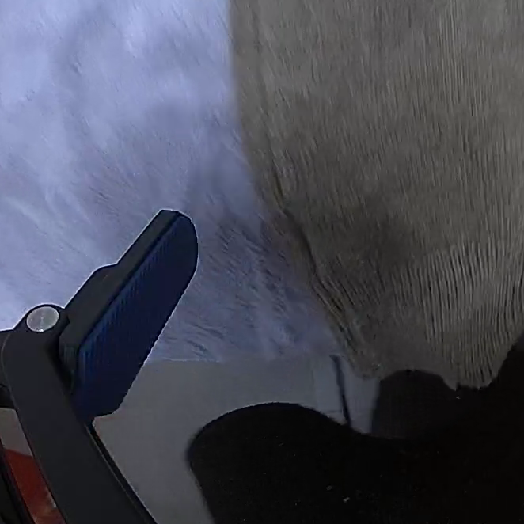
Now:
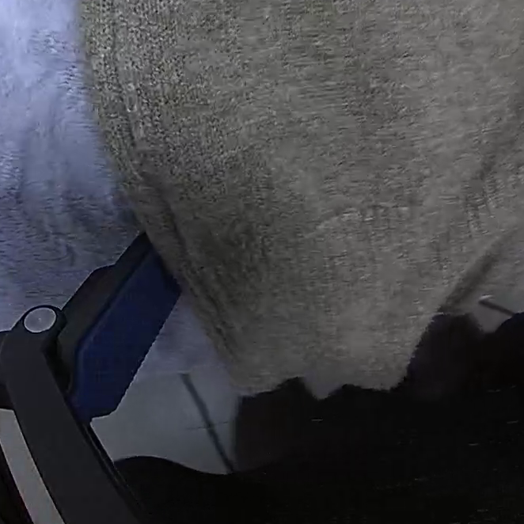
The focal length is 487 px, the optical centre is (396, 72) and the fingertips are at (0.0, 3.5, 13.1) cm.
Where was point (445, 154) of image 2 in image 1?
out of view
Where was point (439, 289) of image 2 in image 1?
out of view
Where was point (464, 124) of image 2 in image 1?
out of view
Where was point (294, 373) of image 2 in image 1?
[404, 366]
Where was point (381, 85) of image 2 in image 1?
[484, 144]
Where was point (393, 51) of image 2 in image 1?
[495, 114]
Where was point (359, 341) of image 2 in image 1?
[458, 347]
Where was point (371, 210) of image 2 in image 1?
[473, 244]
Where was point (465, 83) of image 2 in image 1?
out of view
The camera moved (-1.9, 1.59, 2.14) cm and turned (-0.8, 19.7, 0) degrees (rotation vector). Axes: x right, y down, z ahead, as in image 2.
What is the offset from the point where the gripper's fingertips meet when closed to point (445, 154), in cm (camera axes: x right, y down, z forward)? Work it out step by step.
Same point in image 1: out of view, so can't triangulate
Estimated depth ≈ 12.5 cm
Right of the camera = (x - centre x) · depth / focal length = (445 - 396) · 12.5 / 487 = 1.3 cm
Down from the camera = (y - centre y) · depth / focal length = (154 - 72) · 12.5 / 487 = 2.1 cm
From the fingertips = (right, down, depth) - fingertips = (1.3, 2.1, 12.5) - (0.0, 3.5, 13.1) = (1.3, -1.4, -0.6) cm
Would the fingertips close on that exact spot? maybe
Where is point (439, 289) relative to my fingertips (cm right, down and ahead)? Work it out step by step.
Same point in image 1: out of view, so can't triangulate
Estimated depth ≈ 13.1 cm
Right of the camera ≈ 1.2 cm
Down from the camera ≈ 6.3 cm
From the fingertips = (right, down, depth) - fingertips = (1.2, 6.3, 13.1) - (0.0, 3.5, 13.1) = (1.2, 2.8, 0.0) cm
Would the fingertips close on that exact spot? no
